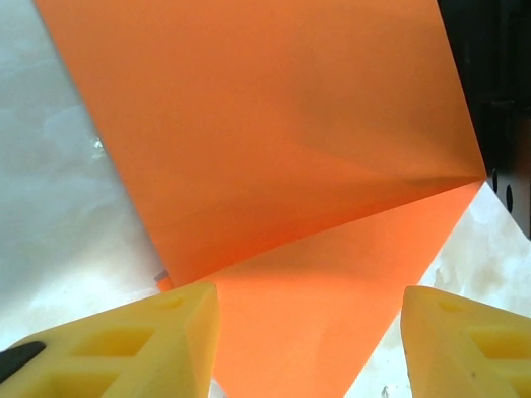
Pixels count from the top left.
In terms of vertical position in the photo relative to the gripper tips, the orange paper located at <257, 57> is further up.
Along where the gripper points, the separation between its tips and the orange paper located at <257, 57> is 3 cm.
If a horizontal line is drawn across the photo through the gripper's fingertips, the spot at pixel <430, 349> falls below it.
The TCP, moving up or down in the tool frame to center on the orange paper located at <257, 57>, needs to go 5 cm up.
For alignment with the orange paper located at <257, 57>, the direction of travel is left.
